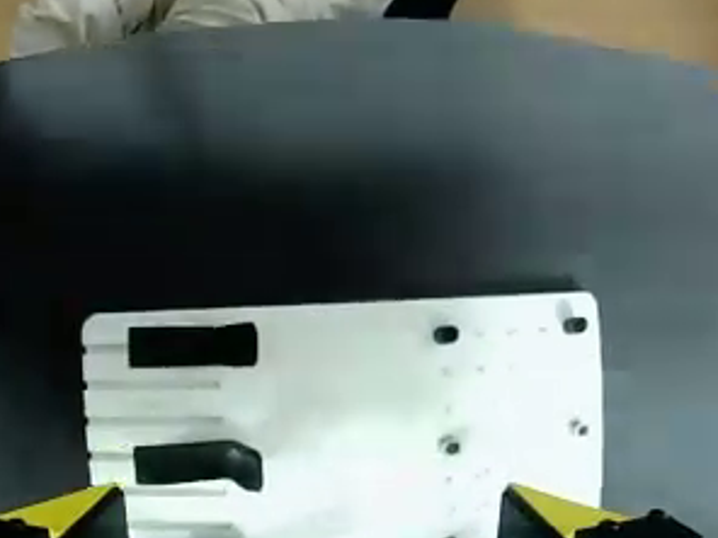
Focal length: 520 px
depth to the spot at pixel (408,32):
316 mm
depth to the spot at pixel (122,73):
292 mm
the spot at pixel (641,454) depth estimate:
281 mm
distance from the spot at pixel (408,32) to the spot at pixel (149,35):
172 mm
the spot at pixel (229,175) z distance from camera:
286 mm
